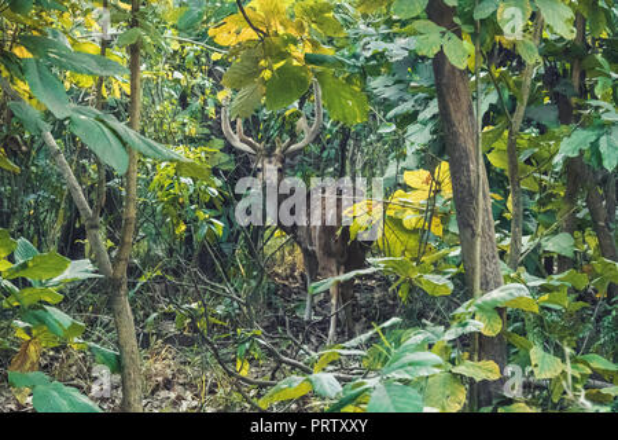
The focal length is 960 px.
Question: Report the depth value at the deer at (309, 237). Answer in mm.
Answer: 4823 mm.

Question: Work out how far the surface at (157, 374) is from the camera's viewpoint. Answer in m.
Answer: 4.095 m.

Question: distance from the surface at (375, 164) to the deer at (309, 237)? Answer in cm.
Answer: 59.6 cm.

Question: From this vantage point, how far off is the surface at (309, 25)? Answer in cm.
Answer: 247.2 cm.

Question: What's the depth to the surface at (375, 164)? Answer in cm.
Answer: 511.1 cm.

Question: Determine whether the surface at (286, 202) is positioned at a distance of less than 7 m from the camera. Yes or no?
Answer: Yes.

